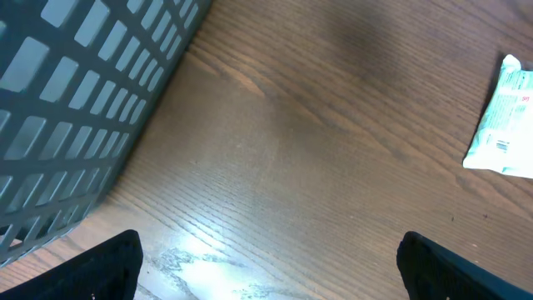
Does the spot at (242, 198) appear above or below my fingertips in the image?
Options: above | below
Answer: above
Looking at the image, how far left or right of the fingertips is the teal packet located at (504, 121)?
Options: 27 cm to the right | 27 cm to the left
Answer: 27 cm to the right
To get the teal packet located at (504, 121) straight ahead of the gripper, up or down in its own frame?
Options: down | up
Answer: down
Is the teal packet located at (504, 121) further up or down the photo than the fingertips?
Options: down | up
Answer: up
